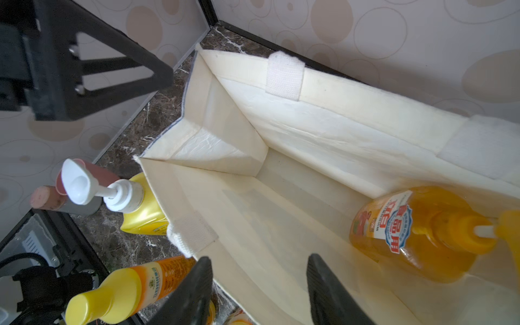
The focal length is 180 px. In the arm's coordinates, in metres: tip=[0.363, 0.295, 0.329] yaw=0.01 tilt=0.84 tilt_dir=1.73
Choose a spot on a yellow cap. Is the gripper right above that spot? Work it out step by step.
Yellow cap: pixel (109, 302)
Spot straight below the gripper: (279, 247)
Error right in the image: about -0.186 m
Error up in the image: about -0.052 m
Image right, in the arm's axes = (cos(yaw), sin(yaw)) = (cos(0.01), sin(0.01)) = (1.000, 0.010)
Image up, in the arm's axes = (-sin(yaw), cos(yaw)) = (-0.010, 1.000)
Move = error right * image right + error up * image up = -0.186 * (1.000, 0.010) + (-0.052) * (-0.010, 1.000) = (-0.185, -0.054) m
Goal = tip + move = (0.363, 0.295) + (-0.185, -0.054) = (0.178, 0.241) m
Length of the move = sqrt((-0.185)^2 + (-0.054)^2) = 0.193 m
Lined up (within 0.02 m)? 0.193 >= 0.02, so no
